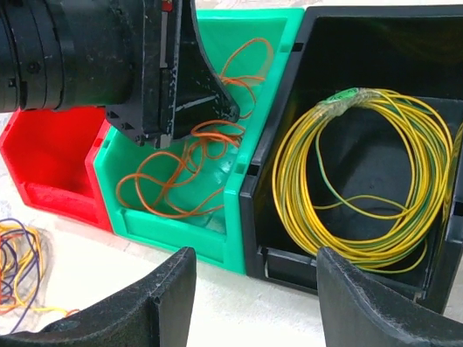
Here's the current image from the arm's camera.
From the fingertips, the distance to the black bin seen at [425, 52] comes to 191 mm.
